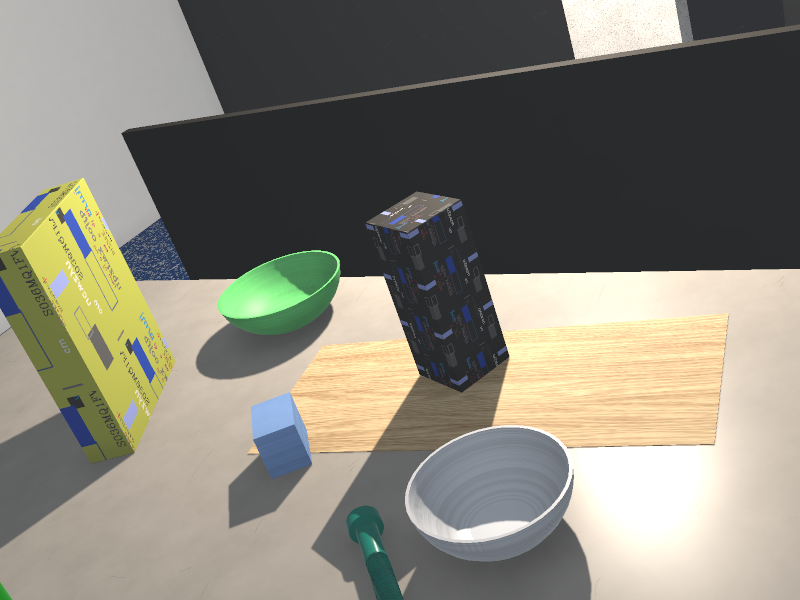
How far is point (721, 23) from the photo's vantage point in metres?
3.058

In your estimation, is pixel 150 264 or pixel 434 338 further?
pixel 150 264

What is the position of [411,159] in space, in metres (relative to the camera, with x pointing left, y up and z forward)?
(-0.018, 0.219, 1.461)

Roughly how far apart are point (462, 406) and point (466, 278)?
13.0cm

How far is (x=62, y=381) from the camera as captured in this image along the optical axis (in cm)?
103.2

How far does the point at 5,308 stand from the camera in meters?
0.990

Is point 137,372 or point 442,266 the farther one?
point 137,372

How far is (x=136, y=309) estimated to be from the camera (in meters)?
1.177

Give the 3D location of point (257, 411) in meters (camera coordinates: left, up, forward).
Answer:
(0.147, -0.115, 0.967)

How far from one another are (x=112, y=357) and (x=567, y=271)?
693mm

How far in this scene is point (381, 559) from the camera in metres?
0.761

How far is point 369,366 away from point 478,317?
0.173m

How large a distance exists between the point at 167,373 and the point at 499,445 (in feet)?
1.822

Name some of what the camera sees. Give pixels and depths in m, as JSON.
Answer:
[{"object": "bowl", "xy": [282, 292], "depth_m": 1.299}, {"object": "block", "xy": [280, 435], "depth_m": 0.926}]

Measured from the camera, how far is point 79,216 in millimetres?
1095

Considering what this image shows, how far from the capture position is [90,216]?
1.121 m

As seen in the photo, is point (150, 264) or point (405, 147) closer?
point (405, 147)

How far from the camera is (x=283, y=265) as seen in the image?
130.5 centimetres
